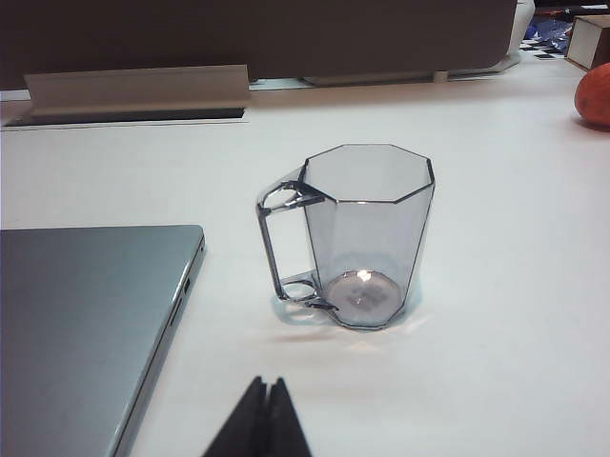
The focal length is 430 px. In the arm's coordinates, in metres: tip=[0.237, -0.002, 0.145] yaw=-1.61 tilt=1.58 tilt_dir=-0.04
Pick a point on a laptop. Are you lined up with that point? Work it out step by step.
Laptop: at (86, 315)
Spot straight below the gripper: below the image
Gap right in the image ≈ -0.147 m
Gap up in the image ≈ 0.151 m
Image right, in the arm's axes = (cos(yaw), sin(yaw)) = (cos(-1.61), sin(-1.61)) = (-0.039, -0.999)
Image up, in the arm's axes = (-sin(yaw), cos(yaw)) = (0.999, -0.039)
Move = gap right * image right + gap up * image up = -0.147 * (-0.039, -0.999) + 0.151 * (0.999, -0.039) = (0.157, 0.141) m
Target = tip + move = (0.237, -0.002) + (0.157, 0.141) = (0.394, 0.139) m
Distance to move = sqrt(0.157^2 + 0.141^2) = 0.211 m
Lined up (within 0.02 m)? 0.211 >= 0.02, so no
